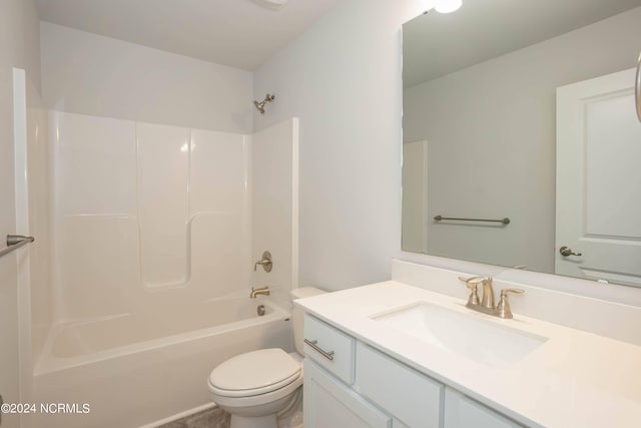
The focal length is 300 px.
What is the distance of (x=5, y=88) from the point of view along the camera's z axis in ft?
3.92

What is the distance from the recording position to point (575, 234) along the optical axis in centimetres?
93

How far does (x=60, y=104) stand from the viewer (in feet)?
6.61

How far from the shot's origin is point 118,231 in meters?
2.19

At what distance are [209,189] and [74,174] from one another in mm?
895

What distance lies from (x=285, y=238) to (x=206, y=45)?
1.55 meters

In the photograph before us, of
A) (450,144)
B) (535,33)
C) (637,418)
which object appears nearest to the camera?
(637,418)

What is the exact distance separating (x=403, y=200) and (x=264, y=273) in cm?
148

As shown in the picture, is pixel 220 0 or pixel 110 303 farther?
pixel 110 303

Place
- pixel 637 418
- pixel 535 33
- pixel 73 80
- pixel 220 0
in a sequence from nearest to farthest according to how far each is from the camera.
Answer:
1. pixel 637 418
2. pixel 535 33
3. pixel 220 0
4. pixel 73 80

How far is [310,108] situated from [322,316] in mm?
1430

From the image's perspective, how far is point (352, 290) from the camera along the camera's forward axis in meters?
1.24

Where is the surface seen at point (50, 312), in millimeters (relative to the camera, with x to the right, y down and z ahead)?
(-1720, 625, 1927)

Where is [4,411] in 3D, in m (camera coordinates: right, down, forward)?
(-1.11, 0.69, 1.06)

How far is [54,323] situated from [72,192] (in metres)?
0.86

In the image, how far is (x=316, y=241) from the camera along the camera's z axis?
1956 mm

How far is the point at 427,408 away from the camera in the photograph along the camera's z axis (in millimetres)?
675

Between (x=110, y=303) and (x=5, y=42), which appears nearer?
(x=5, y=42)

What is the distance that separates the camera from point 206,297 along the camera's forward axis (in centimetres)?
252

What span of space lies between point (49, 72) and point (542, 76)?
2729 mm

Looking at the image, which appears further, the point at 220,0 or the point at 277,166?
the point at 277,166

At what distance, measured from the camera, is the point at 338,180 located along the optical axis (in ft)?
5.78

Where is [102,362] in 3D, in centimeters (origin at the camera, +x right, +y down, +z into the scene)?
(-108, 73, 150)
